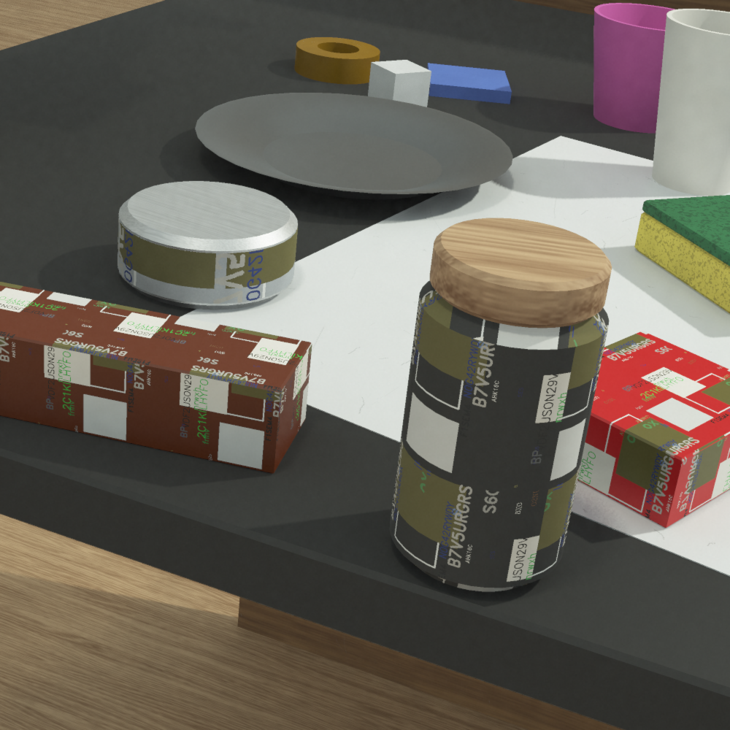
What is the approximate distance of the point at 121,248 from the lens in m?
0.63

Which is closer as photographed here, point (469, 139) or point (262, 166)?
point (262, 166)

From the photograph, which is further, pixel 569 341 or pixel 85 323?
pixel 85 323

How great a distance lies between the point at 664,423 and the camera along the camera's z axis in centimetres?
49.9

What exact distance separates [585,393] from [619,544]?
86mm

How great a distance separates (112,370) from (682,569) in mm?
218

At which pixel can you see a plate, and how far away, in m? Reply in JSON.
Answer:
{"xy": [353, 144], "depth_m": 0.849}

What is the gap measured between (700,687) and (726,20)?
1.810ft

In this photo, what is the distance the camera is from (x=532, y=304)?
1.292 feet

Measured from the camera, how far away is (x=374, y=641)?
45.9cm

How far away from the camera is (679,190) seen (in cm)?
84.3

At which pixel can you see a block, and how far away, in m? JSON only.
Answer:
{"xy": [399, 82], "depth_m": 0.919}

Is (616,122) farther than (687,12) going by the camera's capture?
Yes

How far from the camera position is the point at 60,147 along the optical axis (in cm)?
80.2

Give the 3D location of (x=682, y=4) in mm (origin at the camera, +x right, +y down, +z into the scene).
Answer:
(302, -343, 1274)

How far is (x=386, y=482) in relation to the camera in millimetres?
500

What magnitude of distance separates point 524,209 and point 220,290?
242 mm

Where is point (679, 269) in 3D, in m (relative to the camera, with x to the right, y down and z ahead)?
(0.166, -0.051, 0.706)

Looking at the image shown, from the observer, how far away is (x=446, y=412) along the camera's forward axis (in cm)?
41.6
